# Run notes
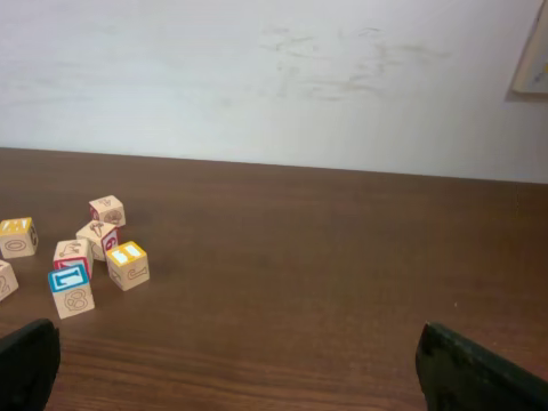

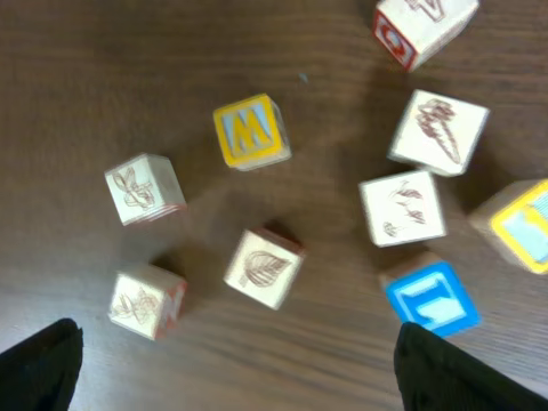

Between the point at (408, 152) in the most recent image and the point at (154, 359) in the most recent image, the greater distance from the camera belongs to the point at (154, 359) in the most recent image.
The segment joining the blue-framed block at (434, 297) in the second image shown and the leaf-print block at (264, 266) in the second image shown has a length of eight centimetres.
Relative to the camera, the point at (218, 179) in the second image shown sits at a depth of twenty-two centimetres.
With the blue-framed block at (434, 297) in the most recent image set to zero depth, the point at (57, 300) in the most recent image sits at eight centimetres.
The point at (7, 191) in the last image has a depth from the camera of twenty-five centimetres.
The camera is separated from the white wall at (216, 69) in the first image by fifty-seven centimetres.
